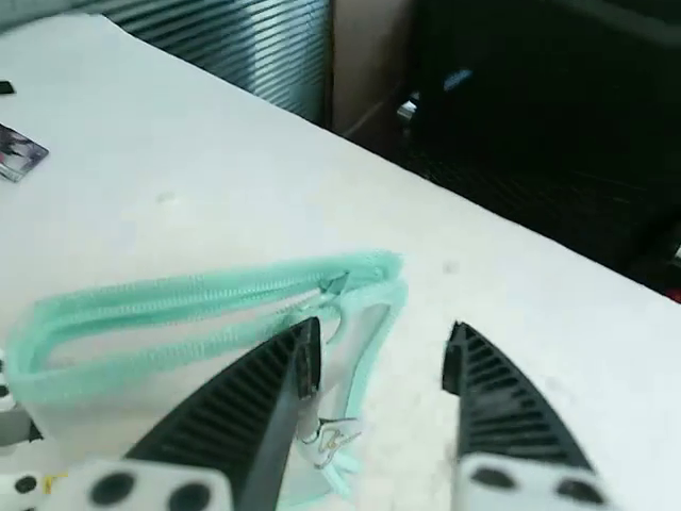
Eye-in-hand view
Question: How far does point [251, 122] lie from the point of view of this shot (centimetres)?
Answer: 56.4 centimetres.

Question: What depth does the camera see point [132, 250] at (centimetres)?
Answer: Somewhere near 41.6 centimetres.

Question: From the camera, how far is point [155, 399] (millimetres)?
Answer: Point [155, 399] sits about 335 millimetres away.

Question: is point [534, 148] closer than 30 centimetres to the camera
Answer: nope

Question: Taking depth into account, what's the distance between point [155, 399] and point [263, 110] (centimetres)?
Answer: It's about 37.4 centimetres.

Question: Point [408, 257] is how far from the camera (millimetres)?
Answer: Point [408, 257] sits about 458 millimetres away.

